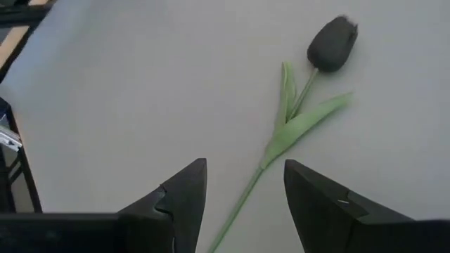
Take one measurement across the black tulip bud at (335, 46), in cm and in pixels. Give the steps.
Physical size ≈ 3.2 cm
Edges: (318, 33), (348, 55)
Size in pixels = √((348 - 318)² + (55 - 33)²) = 37 px
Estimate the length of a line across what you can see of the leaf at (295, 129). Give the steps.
Physical size ≈ 8.7 cm
Edges: (264, 154), (338, 95)
Size in pixels = √((338 - 264)² + (154 - 95)²) = 95 px
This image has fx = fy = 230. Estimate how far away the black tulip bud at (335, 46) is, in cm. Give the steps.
Distance = focal length × physical size / size in pixels = 230 × 3.2 / 37 = 19.9 cm
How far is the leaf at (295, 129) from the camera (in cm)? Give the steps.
Distance = focal length × physical size / size in pixels = 230 × 8.7 / 95 = 21.1 cm
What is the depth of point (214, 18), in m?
0.28
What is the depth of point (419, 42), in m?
0.19
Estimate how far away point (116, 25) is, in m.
0.35
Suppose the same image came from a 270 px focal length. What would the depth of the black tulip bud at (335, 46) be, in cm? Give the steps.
Distance = focal length × physical size / size in pixels = 270 × 3.2 / 37 = 23.4 cm
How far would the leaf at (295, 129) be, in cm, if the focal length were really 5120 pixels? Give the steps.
Distance = focal length × physical size / size in pixels = 5120 × 8.7 / 95 = 468.9 cm
